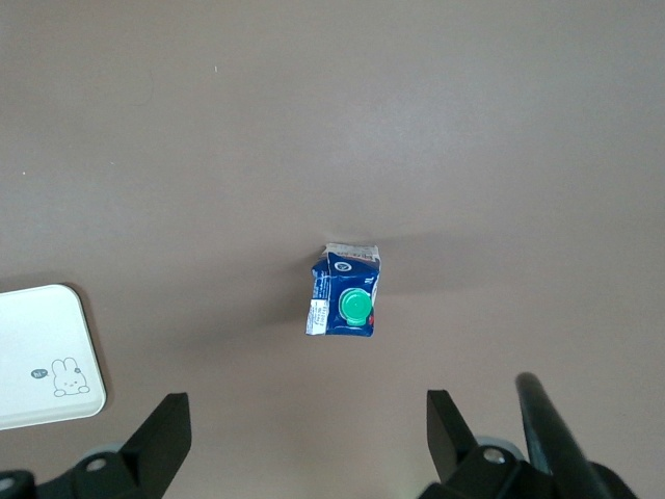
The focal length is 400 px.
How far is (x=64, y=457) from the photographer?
66.4cm

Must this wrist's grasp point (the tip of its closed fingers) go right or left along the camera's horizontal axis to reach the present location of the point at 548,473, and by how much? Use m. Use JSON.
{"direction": "right", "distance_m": 0.066}

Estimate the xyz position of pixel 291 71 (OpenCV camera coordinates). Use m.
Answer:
(-0.060, -0.248, 0.553)

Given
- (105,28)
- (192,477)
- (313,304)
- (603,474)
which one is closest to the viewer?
(603,474)

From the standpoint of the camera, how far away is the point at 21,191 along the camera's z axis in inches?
23.40

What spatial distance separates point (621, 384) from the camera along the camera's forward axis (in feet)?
2.000

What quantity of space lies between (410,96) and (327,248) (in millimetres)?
240

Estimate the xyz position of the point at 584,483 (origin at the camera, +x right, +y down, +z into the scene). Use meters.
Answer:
(0.057, 0.053, 0.091)

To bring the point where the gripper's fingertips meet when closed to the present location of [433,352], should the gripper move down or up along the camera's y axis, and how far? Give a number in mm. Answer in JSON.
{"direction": "down", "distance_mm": 95}

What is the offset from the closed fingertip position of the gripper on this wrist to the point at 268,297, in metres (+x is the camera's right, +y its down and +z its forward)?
(-0.089, 0.011, 0.444)

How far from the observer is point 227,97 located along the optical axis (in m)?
0.562

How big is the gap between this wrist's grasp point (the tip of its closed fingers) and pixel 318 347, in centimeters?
46.2

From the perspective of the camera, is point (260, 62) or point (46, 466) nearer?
point (260, 62)

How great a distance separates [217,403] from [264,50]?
0.535m

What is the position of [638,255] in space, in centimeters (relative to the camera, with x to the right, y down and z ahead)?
(43.9, 0.6, 57.6)

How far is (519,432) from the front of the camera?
629 mm

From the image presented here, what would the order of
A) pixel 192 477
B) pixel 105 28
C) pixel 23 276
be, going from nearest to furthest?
pixel 105 28 < pixel 23 276 < pixel 192 477

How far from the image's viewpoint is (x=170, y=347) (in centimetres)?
62.6

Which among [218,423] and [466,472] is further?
[218,423]

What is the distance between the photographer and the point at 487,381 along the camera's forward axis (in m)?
0.616

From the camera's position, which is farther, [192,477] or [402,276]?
[192,477]

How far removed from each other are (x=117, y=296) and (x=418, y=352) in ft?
1.539

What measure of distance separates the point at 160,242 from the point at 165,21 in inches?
12.18

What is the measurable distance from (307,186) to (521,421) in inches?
19.36

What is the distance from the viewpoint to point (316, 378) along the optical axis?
0.626 metres

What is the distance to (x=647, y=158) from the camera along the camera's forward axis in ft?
1.818

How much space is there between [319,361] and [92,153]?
17.94 inches
